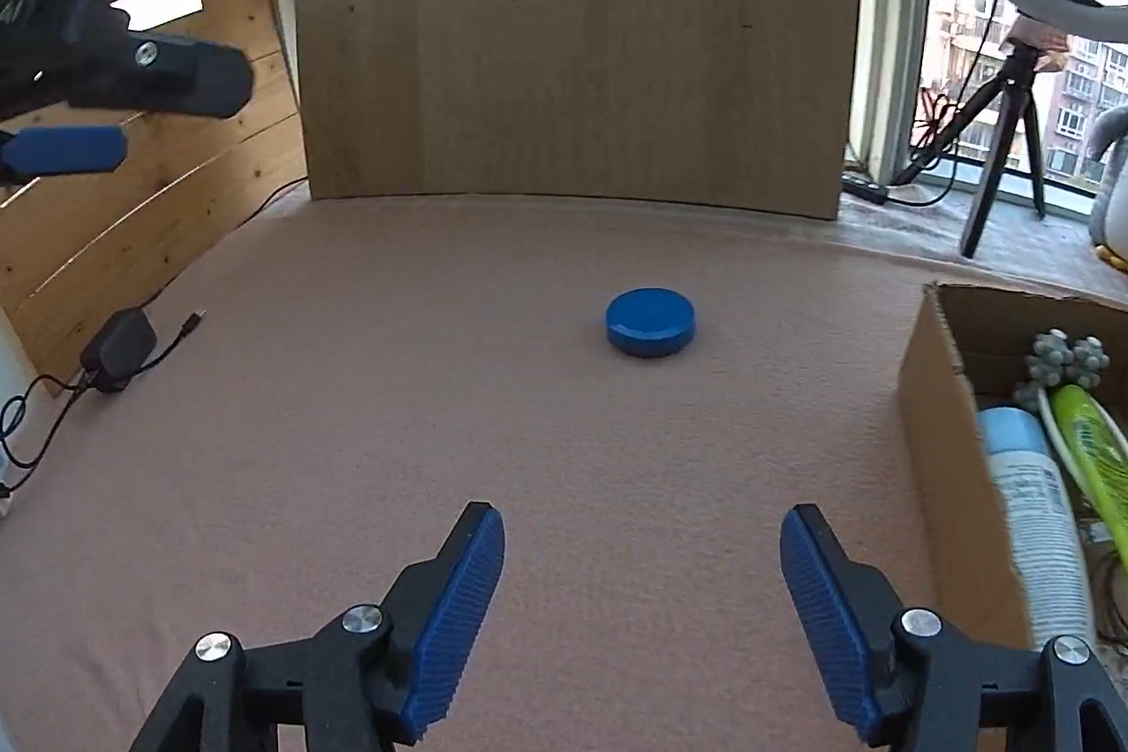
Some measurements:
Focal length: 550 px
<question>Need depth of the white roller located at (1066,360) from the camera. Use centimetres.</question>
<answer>around 20.8 cm</answer>
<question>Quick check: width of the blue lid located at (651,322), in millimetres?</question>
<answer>around 48 mm</answer>
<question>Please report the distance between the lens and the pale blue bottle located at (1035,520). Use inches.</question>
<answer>around 6.1 in</answer>
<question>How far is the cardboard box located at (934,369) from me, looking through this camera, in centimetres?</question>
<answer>around 20.6 cm</answer>
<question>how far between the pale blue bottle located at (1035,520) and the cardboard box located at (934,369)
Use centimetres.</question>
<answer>around 7.7 cm</answer>
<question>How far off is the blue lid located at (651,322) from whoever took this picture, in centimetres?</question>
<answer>around 29.3 cm</answer>
